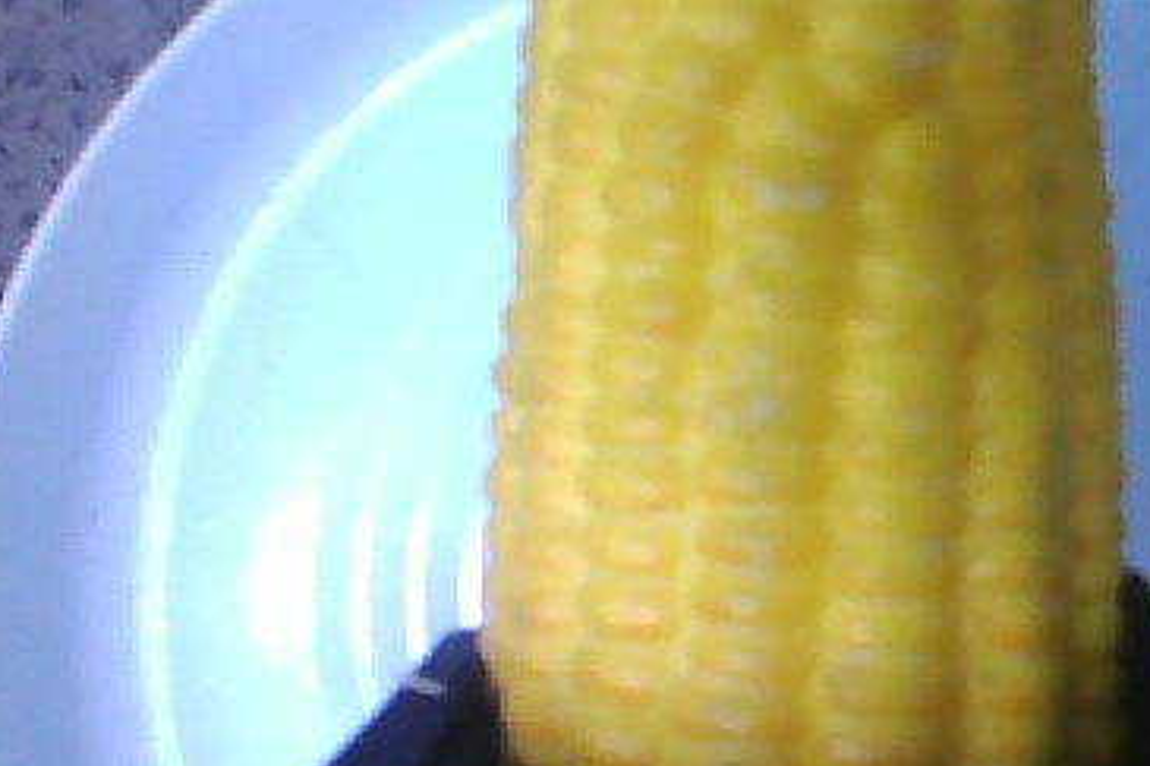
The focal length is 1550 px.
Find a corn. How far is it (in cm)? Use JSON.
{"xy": [801, 635], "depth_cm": 9.4}
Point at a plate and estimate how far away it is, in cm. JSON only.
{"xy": [206, 546], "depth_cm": 19.1}
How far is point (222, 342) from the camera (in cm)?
19.4
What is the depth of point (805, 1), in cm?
10.0
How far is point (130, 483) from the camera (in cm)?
18.9
